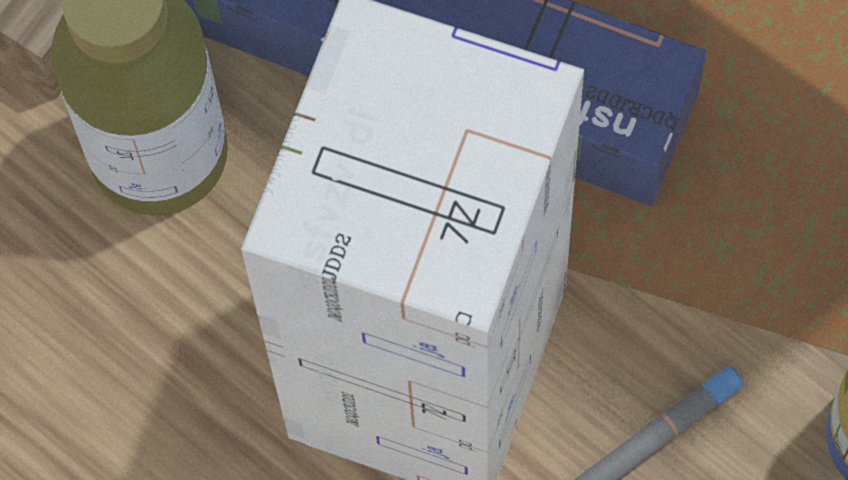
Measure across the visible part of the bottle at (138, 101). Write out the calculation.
Physical span ≈ 4.6 cm
Edges: (71, 118), (214, 82)
Apparent span = √((214 - 71)² + (118 - 82)²) = 147 px
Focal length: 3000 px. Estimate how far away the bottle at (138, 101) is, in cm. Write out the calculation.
Distance = focal length × physical span / apparent span = 3000 × 4.6 / 147 = 93.9 cm
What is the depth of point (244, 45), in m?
1.013
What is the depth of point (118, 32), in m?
0.884
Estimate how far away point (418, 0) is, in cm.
98.1
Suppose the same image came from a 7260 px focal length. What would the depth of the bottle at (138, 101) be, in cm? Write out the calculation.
Distance = focal length × physical span / apparent span = 7260 × 4.6 / 147 = 227.2 cm
